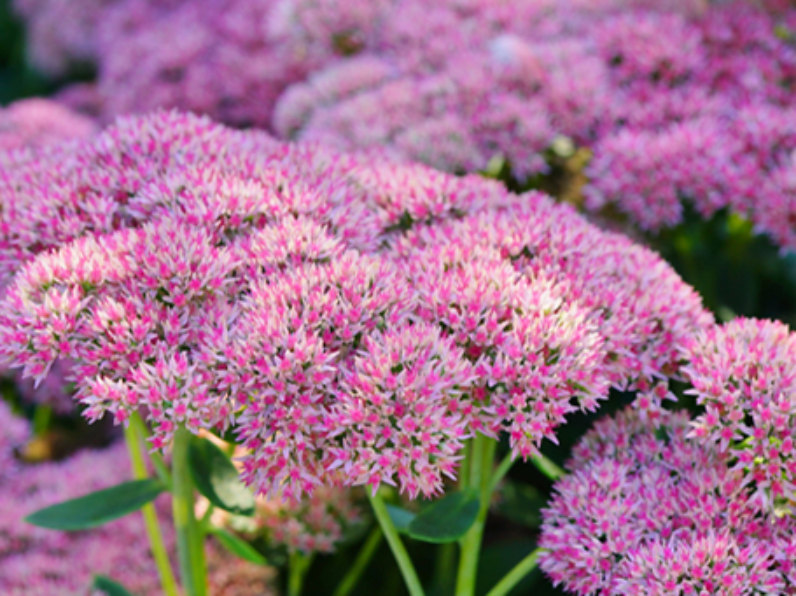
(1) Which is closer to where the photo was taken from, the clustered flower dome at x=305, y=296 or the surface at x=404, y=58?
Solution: the clustered flower dome at x=305, y=296
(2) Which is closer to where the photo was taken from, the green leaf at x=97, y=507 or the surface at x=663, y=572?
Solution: the surface at x=663, y=572
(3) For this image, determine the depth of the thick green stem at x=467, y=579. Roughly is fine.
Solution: 0.32 meters
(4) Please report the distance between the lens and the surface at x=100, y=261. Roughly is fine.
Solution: 0.30 meters
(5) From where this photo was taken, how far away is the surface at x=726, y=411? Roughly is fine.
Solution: 0.30 meters
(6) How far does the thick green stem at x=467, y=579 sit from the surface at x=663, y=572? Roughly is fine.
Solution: 0.05 meters
